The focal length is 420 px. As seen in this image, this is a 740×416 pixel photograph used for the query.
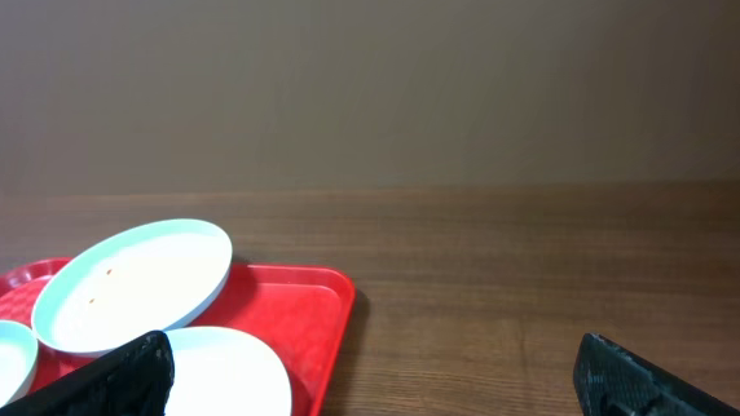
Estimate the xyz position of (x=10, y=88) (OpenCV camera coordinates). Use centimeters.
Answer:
(-55.6, -18.6, 64.5)

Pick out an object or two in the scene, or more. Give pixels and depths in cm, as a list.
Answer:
- red tray (303, 315): 38.3 cm

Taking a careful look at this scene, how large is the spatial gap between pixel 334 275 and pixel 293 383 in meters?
0.120

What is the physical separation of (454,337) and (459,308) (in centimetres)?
3.6

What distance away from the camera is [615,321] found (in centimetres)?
34.4

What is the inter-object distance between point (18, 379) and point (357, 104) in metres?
0.454

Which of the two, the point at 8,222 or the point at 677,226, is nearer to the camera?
the point at 677,226

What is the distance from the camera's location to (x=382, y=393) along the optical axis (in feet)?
0.995

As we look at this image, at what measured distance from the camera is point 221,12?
546 mm

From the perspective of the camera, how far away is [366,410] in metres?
0.293

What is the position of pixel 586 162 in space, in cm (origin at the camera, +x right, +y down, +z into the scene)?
(29.7, -6.3, 56.9)

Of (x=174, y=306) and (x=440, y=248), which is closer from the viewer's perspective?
(x=174, y=306)

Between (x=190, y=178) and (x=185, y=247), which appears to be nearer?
(x=185, y=247)

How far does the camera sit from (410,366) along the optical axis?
32.2 cm

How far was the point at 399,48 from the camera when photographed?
53.7 centimetres

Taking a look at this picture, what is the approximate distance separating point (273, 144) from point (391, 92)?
0.631 feet

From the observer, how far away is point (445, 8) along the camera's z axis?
1.664 ft

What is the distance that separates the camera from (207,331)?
1.117ft
